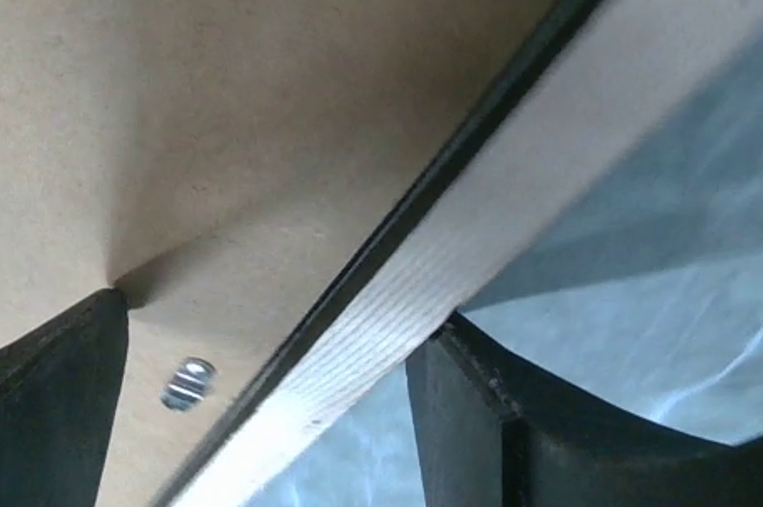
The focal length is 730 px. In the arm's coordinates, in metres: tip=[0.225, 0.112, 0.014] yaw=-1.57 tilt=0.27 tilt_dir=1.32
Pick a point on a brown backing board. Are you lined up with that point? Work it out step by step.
Brown backing board: at (10, 60)
Where the gripper would land: (264, 306)
Gap right in the image: about -0.042 m
Gap up in the image: about 0.052 m
Image right, in the arm's axes = (cos(yaw), sin(yaw)) = (cos(-1.57), sin(-1.57)) = (0.001, -1.000)
Image up, in the arm's axes = (-sin(yaw), cos(yaw)) = (1.000, 0.001)
Move = gap right * image right + gap up * image up = -0.042 * (0.001, -1.000) + 0.052 * (1.000, 0.001) = (0.052, 0.042) m
New position = tip + move = (0.225, 0.112) + (0.052, 0.042) = (0.277, 0.154) m
Distance to move = sqrt(0.052^2 + 0.042^2) = 0.067 m
Lined up (within 0.02 m)? 0.067 >= 0.02, so no
